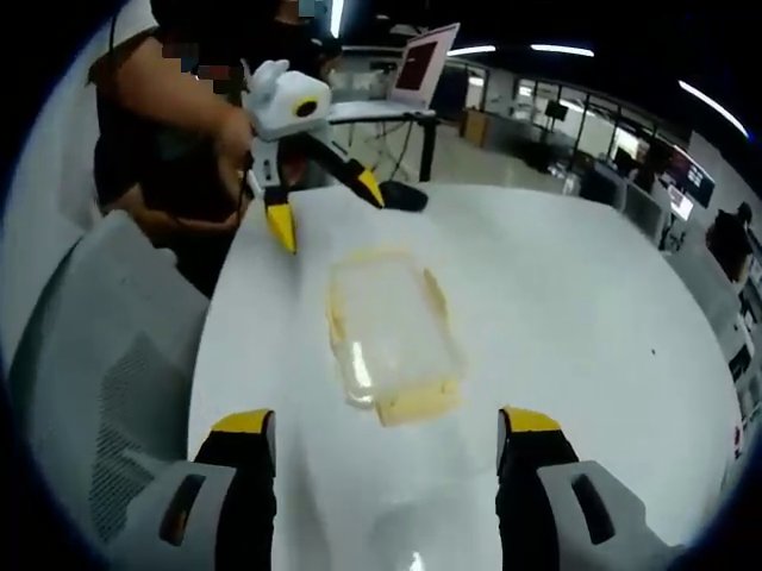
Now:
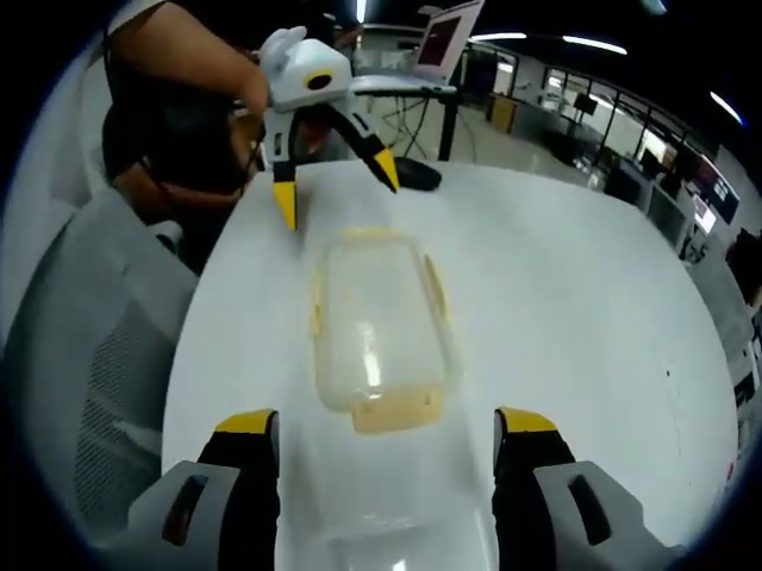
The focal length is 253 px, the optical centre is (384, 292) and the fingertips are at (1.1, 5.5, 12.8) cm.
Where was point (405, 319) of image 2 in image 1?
[412, 325]
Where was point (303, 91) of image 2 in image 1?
[291, 117]
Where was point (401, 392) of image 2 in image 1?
[418, 385]
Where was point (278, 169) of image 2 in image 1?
[269, 195]
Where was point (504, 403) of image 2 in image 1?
[508, 403]
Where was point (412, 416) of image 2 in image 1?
[432, 405]
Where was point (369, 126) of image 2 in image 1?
[348, 152]
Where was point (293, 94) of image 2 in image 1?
[282, 121]
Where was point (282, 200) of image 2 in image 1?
[281, 223]
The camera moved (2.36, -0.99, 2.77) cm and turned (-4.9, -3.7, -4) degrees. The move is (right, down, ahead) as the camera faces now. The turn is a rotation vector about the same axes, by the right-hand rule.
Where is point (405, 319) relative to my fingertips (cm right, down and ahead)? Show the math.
In image 1: (412, 325)
Lens distortion: small
With the camera's turn undone = (412, 325) rotated by (4.9, 3.7, 4) degrees = (427, 306)
Parallax in x = 427 − 405 = 22 px
Pixels from centre = 427 − 384 = 43 px
Depth = (focal length × move right − pixels from centre × move ahead) ÷ parallax = (253 × 2.36 − 43 × 2.77) ÷ 22 = (597.08 − 119.11) ÷ 22 = 477.97 ÷ 22 = 21.7 cm
Right of the camera = (x − centre x) × depth ÷ focal length = (405 − 384) × 21.7 ÷ 253 = 1.8 cm
Down from the camera = (y − centre y) × depth ÷ focal length = (319 − 292) × 21.7 ÷ 253 = 2.3 cm
Offset = (right, down, depth) − fingertips = (1.8, 2.3, 21.7) − (1.1, 5.5, 12.8) = (0.7, -3.2, 8.9) cm
Would the fingertips close on that exact spot? no
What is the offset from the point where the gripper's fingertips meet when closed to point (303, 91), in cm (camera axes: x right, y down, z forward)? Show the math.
In image 1: (291, 117)
Lens distortion: too large to triangulate
Depth by eye ≈ 16.6 cm
Right of the camera ≈ -7.4 cm
Down from the camera ≈ -18.3 cm
Offset = (right, down, depth) − fingertips = (-7.4, -18.3, 16.6) − (1.1, 5.5, 12.8) = (-8.5, -23.8, 3.8) cm
Would the fingertips close on that exact spot? no
